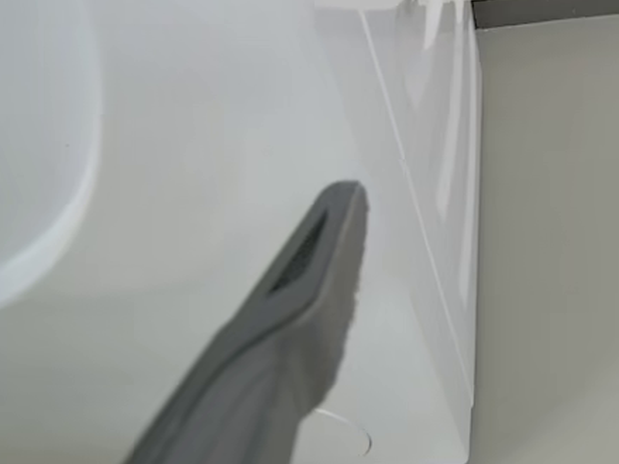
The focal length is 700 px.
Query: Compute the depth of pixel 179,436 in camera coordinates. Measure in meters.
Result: I'd estimate 0.075 m.
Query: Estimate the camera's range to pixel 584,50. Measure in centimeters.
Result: Roughly 79.9 cm.
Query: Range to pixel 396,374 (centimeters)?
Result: Depth: 40.4 cm.
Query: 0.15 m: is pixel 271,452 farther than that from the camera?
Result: No
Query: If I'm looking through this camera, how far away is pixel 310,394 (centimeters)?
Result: 9.1 cm from the camera.
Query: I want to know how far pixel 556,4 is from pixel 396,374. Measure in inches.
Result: Somewhere around 24.8 in.
